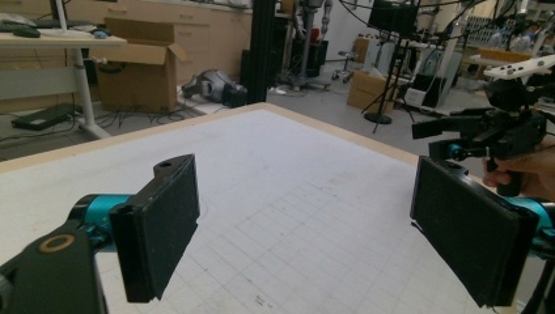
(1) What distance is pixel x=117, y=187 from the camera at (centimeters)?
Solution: 34.4
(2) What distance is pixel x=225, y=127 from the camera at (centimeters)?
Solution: 55.3
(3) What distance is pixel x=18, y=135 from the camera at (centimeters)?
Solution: 168.2
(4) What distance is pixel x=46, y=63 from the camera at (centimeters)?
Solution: 167.3
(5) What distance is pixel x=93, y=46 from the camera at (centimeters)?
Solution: 129.5
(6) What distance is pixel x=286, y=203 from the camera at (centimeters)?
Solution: 35.7
